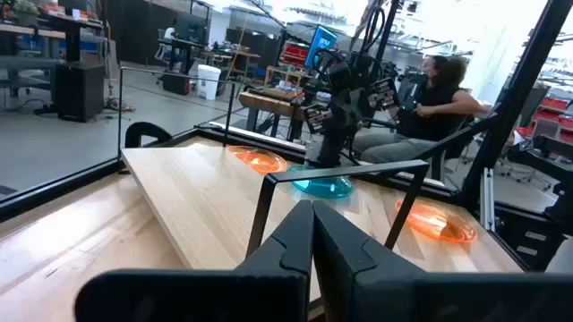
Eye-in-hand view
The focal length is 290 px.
The camera is separated from point (524,131) by 4.515 m.
Of point (238,41) and point (85,293), the one sitting further away is point (238,41).
The vector from point (28,300) to point (153,141) has a length of 0.409 m.
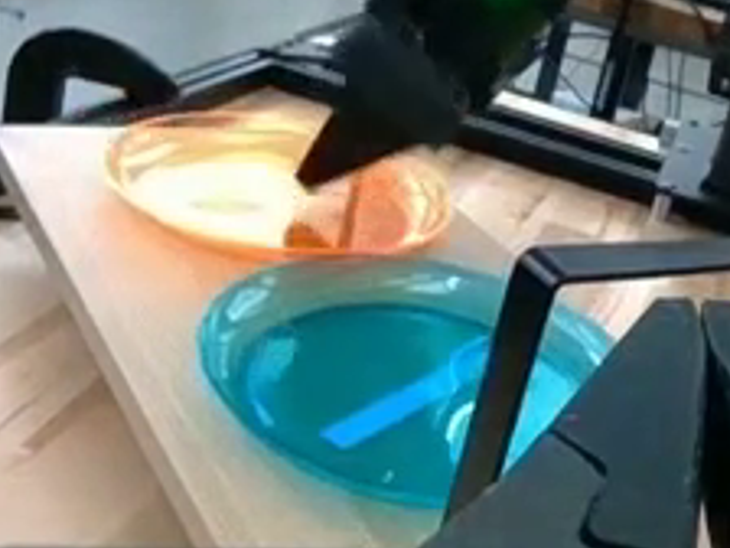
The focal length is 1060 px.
The camera is separated from point (37,412) by 0.430 m.
Of point (549,122) and point (353,487), the one sitting further away is point (549,122).
The vector from point (118,8) to point (392,70) has a length of 3.584 m.
